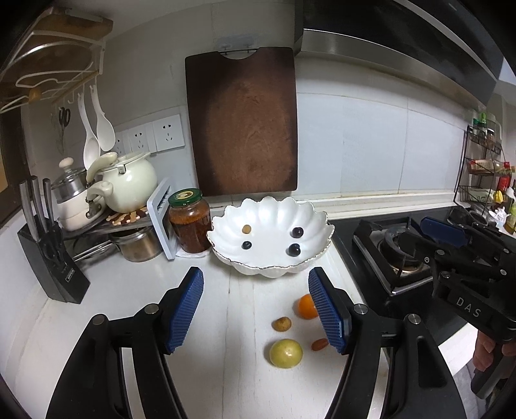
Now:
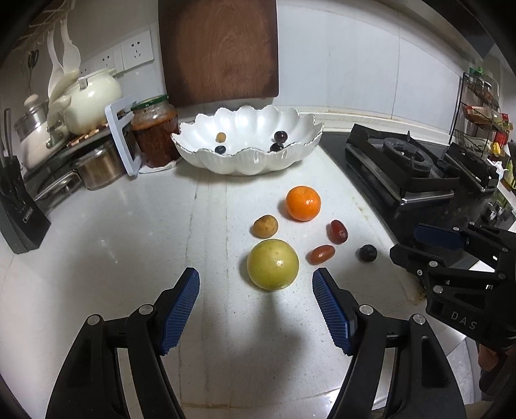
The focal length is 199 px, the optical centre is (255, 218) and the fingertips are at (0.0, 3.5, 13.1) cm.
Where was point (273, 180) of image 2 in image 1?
[290, 279]
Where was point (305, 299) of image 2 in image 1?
[306, 373]
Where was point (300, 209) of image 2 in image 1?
[308, 312]
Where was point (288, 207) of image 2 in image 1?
[299, 310]
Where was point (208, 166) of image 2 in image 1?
[238, 269]
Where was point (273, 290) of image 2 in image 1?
[285, 368]
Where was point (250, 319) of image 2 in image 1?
[269, 385]
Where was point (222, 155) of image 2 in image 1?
[248, 258]
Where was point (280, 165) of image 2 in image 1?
[296, 270]
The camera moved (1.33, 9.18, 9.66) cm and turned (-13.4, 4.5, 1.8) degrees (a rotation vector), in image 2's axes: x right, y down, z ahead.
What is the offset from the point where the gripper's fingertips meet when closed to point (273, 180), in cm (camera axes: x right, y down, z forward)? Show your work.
In image 1: (290, 279)
Lens distortion: too large to triangulate
Estimated depth ≈ 31.8 cm
Right of the camera ≈ 2.9 cm
Down from the camera ≈ -6.3 cm
From the fingertips = (right, down, depth) - fingertips = (2.9, -6.3, 31.8) - (0.0, 3.5, 13.1) = (2.9, -9.8, 18.7) cm
Would the fingertips close on that exact spot? no
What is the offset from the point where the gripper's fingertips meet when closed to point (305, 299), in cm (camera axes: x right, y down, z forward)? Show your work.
In image 1: (306, 373)
Lens distortion: too large to triangulate
Estimated depth ≈ 17.5 cm
Right of the camera ≈ 4.8 cm
Down from the camera ≈ 7.8 cm
From the fingertips = (right, down, depth) - fingertips = (4.8, 7.8, 17.5) - (0.0, 3.5, 13.1) = (4.8, 4.3, 4.4) cm
Would the fingertips close on that exact spot? no
